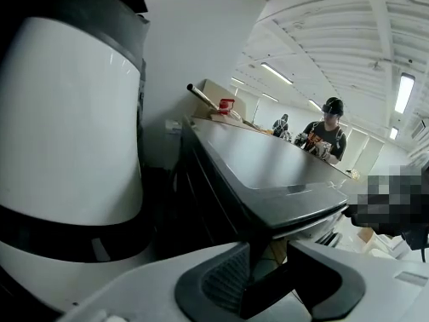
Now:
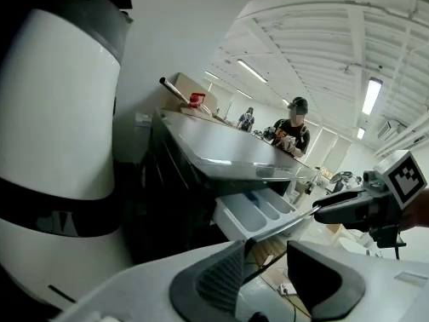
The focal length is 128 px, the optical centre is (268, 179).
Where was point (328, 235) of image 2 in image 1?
[359, 244]
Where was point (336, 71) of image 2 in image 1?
[365, 68]
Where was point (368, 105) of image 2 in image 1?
[400, 103]
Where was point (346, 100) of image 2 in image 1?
[377, 98]
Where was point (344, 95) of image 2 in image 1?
[374, 93]
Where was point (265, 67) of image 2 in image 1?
[290, 69]
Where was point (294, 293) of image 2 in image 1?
hidden
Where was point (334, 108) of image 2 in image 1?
[363, 107]
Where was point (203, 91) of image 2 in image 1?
[232, 96]
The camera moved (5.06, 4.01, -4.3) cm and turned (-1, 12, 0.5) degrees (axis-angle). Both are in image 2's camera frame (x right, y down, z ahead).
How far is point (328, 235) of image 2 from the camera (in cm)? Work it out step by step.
Match in image 1: (359, 244)
Lens distortion: too large to triangulate
Depth ≈ 244.7 cm
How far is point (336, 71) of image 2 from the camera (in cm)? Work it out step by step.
Match in image 1: (365, 68)
Lens distortion: too large to triangulate
Depth ≈ 194.8 cm
